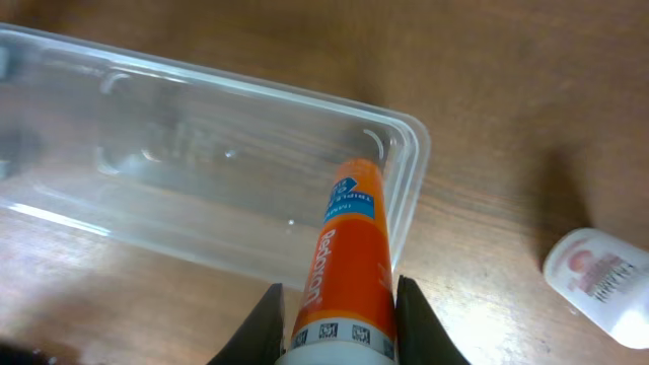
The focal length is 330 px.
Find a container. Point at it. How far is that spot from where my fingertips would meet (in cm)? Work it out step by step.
Where the fingertips would meet: at (320, 302), depth ≈ 9.5 cm
Container: at (176, 156), depth ≈ 33.5 cm
Ahead = object depth - fingertip depth = 33.5 - 9.5 = 24.0 cm
Right of the fingertips ≈ -14.7 cm
Down from the fingertips ≈ -6.0 cm
Total distance = sqrt(ahead^2 + right^2 + down^2) = sqrt(24.0^2 + (-14.7)^2 + (-6.0)^2) = 28.8 cm
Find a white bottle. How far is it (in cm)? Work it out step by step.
Location: (595, 268)
Edges: (586, 315), (639, 249)
Apparent size = sqrt((639 - 586)^2 + (315 - 249)^2) = 85 px
Real size ≈ 6.3 cm
Distance from the camera = focal length * real size / apparent size = 330 * 6.3 / 85 = 24.5 cm
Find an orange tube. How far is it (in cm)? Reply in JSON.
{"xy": [346, 313], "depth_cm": 8.2}
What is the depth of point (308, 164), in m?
0.321
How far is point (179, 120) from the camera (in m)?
0.327
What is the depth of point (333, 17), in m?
0.295
